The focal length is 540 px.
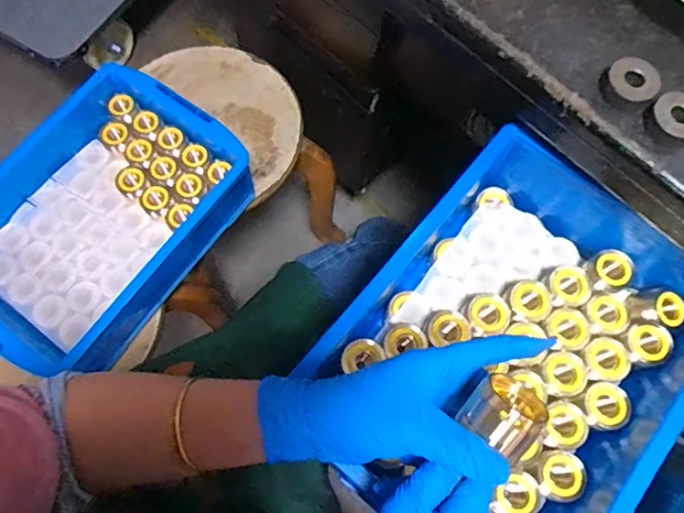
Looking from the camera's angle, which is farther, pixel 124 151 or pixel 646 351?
pixel 124 151

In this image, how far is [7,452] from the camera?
0.299 meters

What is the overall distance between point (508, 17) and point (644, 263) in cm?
27.8

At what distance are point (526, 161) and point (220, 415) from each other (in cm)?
40.1

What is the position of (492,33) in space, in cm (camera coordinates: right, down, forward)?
(12.5, -18.6, 45.3)

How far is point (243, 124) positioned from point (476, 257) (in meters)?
0.422

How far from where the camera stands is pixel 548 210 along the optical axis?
1.924ft

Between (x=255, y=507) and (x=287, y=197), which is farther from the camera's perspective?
(x=287, y=197)

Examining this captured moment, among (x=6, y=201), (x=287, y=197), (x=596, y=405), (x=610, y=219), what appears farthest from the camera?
(x=287, y=197)

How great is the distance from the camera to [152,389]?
0.365 meters

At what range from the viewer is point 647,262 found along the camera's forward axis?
545mm

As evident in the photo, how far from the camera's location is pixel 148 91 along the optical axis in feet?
2.342

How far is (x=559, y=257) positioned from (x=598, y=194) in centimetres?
7.3

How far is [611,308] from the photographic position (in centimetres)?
51.4

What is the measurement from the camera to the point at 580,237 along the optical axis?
1.912 feet

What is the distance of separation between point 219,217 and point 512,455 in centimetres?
49.0

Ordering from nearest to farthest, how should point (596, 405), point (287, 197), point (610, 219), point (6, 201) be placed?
point (596, 405) → point (610, 219) → point (6, 201) → point (287, 197)

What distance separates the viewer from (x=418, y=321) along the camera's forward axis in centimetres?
53.2

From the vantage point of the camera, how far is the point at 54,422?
340 mm

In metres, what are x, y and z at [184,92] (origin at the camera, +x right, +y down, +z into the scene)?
(-0.238, -0.249, 0.808)

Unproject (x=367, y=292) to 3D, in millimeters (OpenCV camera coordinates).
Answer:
(21, 30, 451)

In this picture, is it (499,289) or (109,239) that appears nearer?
(499,289)

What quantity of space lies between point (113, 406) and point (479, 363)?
0.240 m
